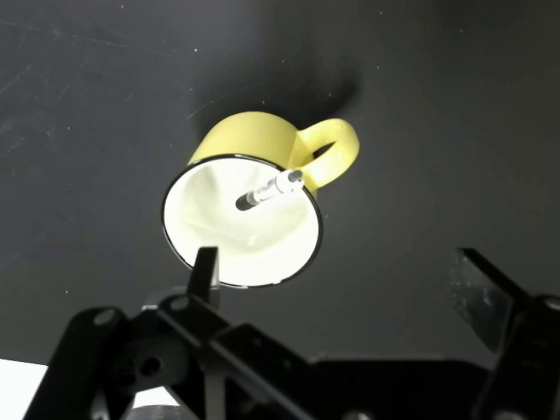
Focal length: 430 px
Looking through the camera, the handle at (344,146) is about 25 centimeters away.
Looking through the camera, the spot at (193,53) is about 29 centimeters away.
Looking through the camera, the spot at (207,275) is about 13 centimeters away.
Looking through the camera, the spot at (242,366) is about 8 centimeters away.
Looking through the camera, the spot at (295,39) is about 28 centimeters away.
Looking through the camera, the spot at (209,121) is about 31 centimeters away.
